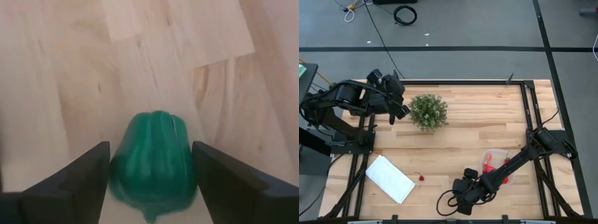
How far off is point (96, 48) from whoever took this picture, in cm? 14.3 cm
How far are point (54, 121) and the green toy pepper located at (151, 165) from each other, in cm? 8.4 cm
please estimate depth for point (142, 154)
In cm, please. 9.9 cm
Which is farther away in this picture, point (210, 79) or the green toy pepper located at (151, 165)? point (210, 79)
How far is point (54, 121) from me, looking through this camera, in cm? 14.0 cm
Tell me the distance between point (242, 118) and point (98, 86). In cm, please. 9.7 cm
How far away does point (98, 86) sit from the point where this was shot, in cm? 14.0 cm
